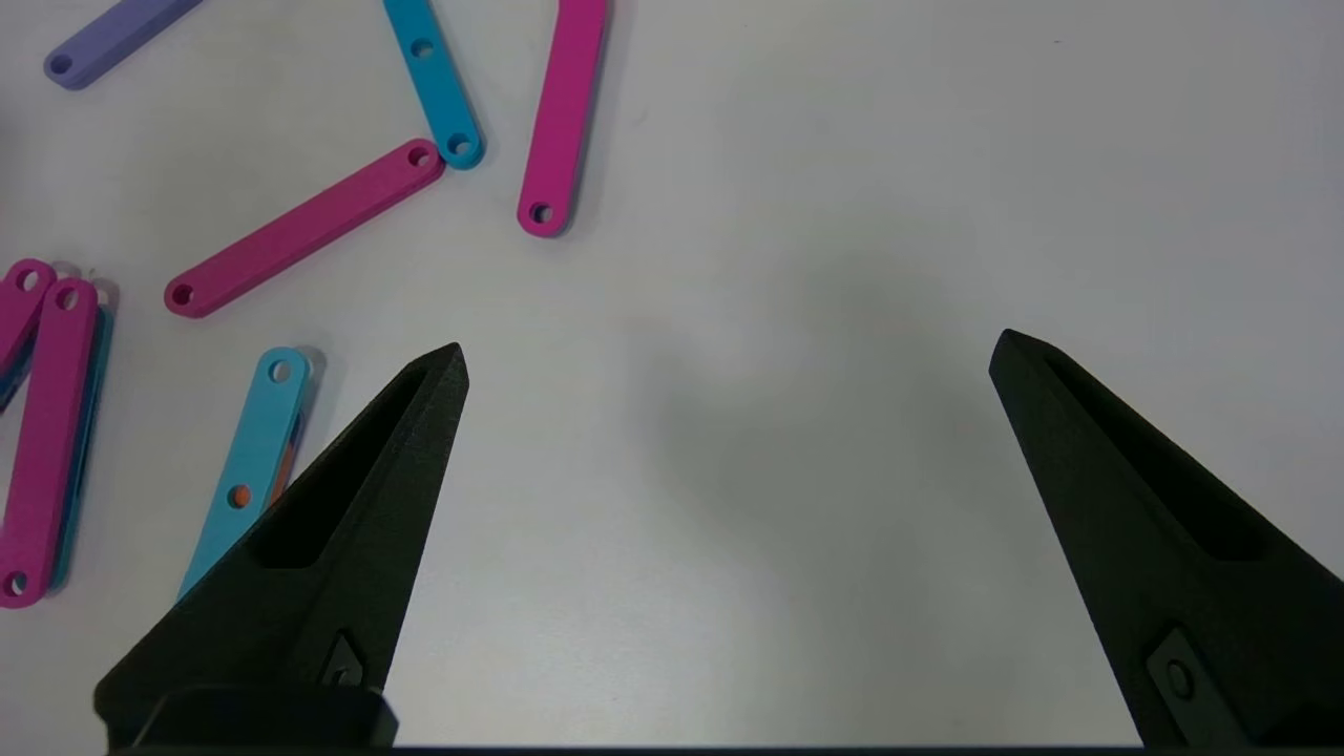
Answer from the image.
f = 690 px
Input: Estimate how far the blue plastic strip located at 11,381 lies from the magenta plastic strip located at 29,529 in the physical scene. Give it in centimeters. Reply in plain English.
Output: distance from the magenta plastic strip located at 29,529 to the blue plastic strip located at 11,381 is roughly 6.7 cm
